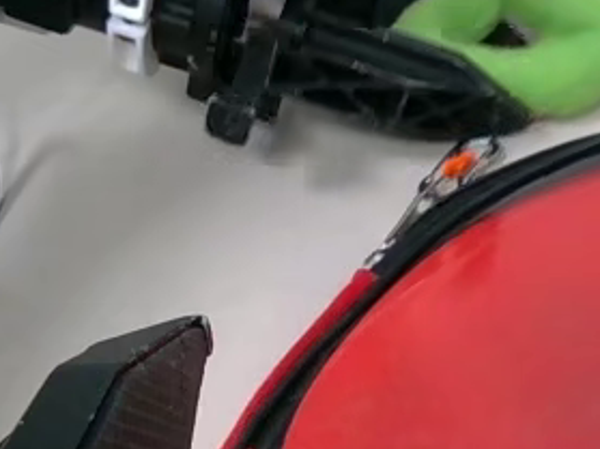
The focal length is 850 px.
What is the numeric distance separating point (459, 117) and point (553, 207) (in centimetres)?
5.5

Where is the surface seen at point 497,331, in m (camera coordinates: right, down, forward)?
(0.046, 0.025, 0.192)

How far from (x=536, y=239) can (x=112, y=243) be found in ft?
0.46

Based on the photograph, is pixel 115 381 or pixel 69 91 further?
pixel 69 91

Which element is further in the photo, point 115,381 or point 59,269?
point 59,269

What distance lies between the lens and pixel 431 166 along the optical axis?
0.27 meters

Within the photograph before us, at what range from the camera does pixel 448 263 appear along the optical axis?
208mm

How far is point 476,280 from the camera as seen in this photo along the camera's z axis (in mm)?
202

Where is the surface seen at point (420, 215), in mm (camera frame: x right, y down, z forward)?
(33, -2, 231)

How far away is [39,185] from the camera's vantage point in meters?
0.31

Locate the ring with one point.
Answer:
[547, 24]

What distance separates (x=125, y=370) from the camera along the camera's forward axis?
0.08m

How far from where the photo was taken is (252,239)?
0.27m

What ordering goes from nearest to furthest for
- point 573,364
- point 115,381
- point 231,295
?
1. point 115,381
2. point 573,364
3. point 231,295

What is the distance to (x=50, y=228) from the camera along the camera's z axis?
293 millimetres

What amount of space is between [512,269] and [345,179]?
8.3 cm

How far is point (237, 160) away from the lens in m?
0.29

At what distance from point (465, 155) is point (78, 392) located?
0.606ft
